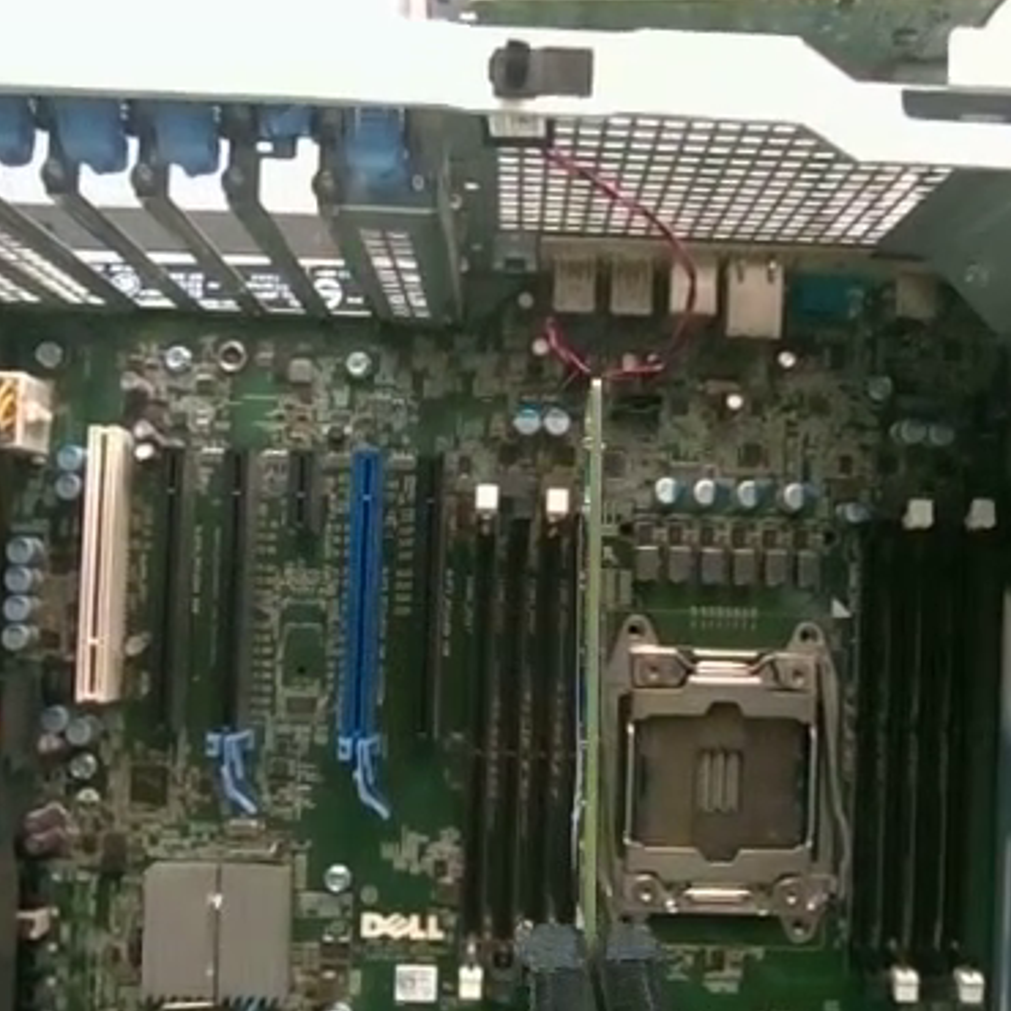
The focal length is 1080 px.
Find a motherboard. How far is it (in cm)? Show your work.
Position in the image: (454, 640)
Edge pixels: (40, 738), (979, 681)
Size in the image = sqrt((979 - 40)^2 + (738 - 681)^2) = 941 px
Real size ≈ 29.9 cm
Depth = focal length * real size / size in the image = 1080 * 29.9 / 941 = 34.3 cm
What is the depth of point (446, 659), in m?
0.345
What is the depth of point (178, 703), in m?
0.338
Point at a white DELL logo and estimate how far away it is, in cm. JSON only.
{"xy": [375, 927], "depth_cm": 34.2}
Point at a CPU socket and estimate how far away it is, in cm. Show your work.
Position in the image: (719, 752)
Edge pixels: (717, 913), (728, 651)
Size in the image = sqrt((728 - 717)^2 + (913 - 651)^2) = 262 px
Real size ≈ 8.3 cm
Depth = focal length * real size / size in the image = 1080 * 8.3 / 262 = 34.2 cm
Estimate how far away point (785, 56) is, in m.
0.202
